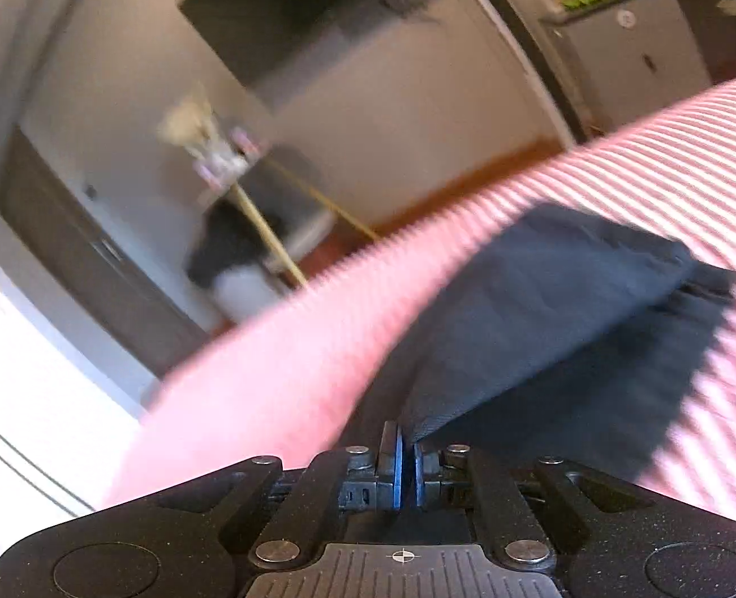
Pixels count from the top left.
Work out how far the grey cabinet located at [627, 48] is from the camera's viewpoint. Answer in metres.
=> 0.98 m.
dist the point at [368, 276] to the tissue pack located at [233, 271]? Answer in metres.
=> No tissue pack in view.
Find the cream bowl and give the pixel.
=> Not found.
